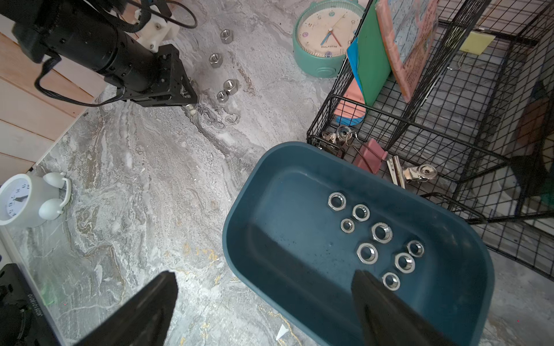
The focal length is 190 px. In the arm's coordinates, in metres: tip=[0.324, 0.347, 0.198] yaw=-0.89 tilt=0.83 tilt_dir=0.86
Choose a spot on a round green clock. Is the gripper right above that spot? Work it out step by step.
Round green clock: at (326, 26)
Where the gripper would land: (293, 260)
Error right in the picture ~ 0.072 m
Error up in the picture ~ 0.347 m
Picture right, in the arm's axes = (cos(yaw), sin(yaw)) = (cos(-0.89), sin(-0.89)) = (0.629, -0.777)
Picture up, in the arm's axes = (-sin(yaw), cos(yaw)) = (0.777, 0.629)
Move = error right * picture right + error up * picture up = 0.072 * (0.629, -0.777) + 0.347 * (0.777, 0.629) = (0.315, 0.162) m
Goal = tip + move = (0.324, 0.347) + (0.315, 0.162) = (0.639, 0.509) m
Length of the move = sqrt(0.315**2 + 0.162**2) = 0.354 m
Lined up (within 0.02 m)? 0.354 >= 0.02, so no
